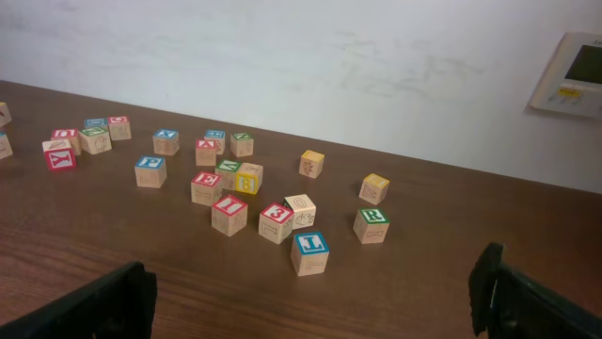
I need to know if pixel <435, 289> is closer than 20 centimetres to the camera.
Answer: no
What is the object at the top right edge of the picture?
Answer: It is a pale device with a dark screen, only partly in view.
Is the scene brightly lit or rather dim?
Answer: The scene is rather dim, especially towards the bottom of the picture.
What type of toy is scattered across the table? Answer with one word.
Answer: Blocks
Give me the depth of pixel <561, 265>. [cm]
Answer: 39.3 centimetres
Work out whether pixel <151, 160> or the wall at <283, 56> is the more distant one.
Answer: the wall at <283, 56>
